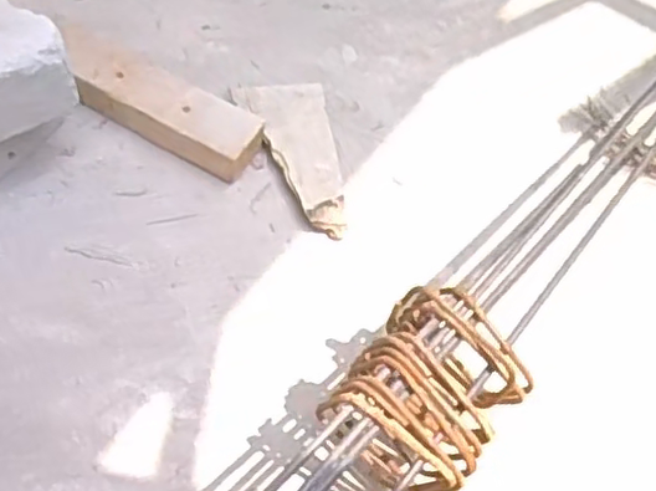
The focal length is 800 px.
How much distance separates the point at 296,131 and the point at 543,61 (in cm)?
30.3

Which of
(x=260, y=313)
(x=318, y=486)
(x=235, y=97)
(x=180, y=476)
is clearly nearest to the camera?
(x=318, y=486)

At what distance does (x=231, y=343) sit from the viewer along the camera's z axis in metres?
0.681

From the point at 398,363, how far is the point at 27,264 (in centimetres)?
34.8

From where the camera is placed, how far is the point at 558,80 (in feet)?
2.982

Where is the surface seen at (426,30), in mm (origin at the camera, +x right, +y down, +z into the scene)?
(102, -229, 911)

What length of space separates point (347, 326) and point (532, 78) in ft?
1.208

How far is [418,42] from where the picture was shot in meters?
0.900

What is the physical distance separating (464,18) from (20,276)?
554 mm

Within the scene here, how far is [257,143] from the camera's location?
29.88 inches

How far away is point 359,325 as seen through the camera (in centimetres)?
71.2

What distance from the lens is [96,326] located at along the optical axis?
66.9 cm

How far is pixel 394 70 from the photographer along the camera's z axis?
871 millimetres

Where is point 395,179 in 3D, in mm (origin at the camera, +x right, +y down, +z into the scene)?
(63, -63, 805)

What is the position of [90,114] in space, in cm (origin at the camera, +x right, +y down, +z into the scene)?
(-23.1, -12.7, 76.7)

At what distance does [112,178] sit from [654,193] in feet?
1.693

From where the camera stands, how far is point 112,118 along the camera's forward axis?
76.5 cm

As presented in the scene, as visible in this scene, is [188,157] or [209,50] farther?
[209,50]

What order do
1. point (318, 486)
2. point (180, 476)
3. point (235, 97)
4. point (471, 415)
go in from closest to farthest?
point (318, 486) → point (471, 415) → point (180, 476) → point (235, 97)

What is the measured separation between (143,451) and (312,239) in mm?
251

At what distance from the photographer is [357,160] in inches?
31.33

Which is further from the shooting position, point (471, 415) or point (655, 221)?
point (655, 221)

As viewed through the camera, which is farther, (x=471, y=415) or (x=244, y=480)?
(x=244, y=480)
